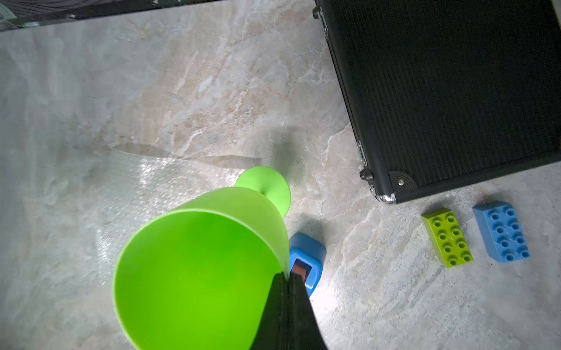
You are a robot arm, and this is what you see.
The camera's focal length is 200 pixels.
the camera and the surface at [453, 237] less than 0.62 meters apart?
yes
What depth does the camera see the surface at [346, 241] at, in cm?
29.5 centimeters
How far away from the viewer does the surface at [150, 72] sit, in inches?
13.7 inches
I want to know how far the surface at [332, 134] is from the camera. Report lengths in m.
0.296 meters
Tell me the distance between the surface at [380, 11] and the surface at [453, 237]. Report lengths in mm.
274 millimeters
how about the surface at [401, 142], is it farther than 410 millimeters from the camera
no
